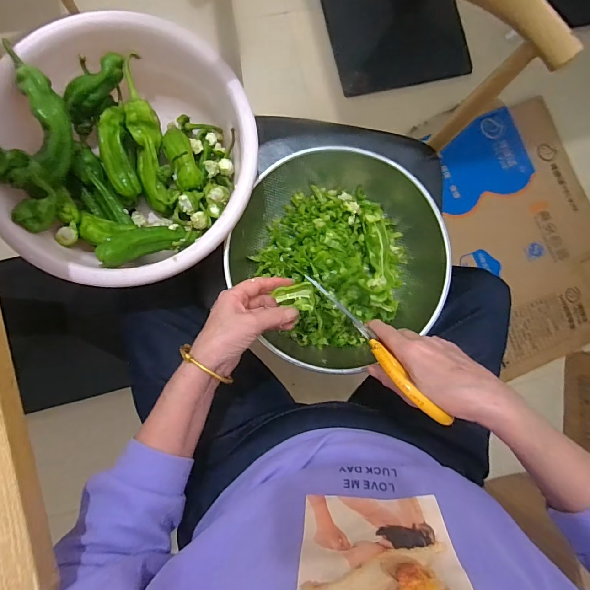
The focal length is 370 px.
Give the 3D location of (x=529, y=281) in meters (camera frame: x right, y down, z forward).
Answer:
(0.677, -0.039, 1.057)

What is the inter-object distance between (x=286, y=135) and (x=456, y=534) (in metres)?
0.580

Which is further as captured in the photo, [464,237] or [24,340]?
[464,237]

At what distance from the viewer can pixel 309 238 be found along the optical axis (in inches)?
21.95

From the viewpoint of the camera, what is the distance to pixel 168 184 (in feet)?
1.794

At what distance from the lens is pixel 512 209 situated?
105.8 cm

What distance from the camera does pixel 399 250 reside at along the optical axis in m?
0.578

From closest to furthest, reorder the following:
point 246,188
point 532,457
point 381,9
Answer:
point 532,457 < point 246,188 < point 381,9

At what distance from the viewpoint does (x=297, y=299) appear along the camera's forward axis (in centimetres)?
41.6

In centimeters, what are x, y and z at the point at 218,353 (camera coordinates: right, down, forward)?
(-7.5, 5.8, 36.1)

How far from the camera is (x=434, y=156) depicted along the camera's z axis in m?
0.620

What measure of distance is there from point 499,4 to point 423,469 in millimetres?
478

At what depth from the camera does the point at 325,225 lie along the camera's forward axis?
1.800 ft

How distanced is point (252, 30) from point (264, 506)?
1.254 metres

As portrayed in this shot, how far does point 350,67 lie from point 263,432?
1.024m

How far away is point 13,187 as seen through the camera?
454 millimetres

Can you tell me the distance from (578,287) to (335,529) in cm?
110.2

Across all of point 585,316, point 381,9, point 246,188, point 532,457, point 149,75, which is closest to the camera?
point 532,457

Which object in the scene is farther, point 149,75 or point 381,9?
point 381,9

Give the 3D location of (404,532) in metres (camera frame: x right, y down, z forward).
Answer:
(0.084, 0.182, 0.282)

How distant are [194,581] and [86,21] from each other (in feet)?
2.076

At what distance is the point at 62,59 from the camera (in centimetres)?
48.7

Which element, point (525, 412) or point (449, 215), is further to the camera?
point (449, 215)
